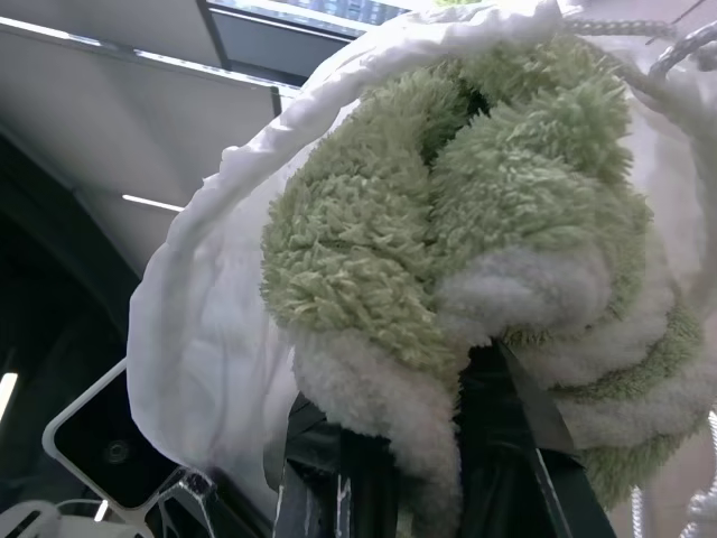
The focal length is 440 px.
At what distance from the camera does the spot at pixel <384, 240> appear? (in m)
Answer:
0.063 meters.
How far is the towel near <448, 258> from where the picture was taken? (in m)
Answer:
0.063 meters.
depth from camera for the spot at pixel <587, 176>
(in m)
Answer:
0.066 meters.
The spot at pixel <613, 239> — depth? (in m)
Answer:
0.066 meters.
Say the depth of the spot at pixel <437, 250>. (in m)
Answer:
0.065 meters.
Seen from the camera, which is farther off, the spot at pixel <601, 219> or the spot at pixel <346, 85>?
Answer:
The spot at pixel <346, 85>.
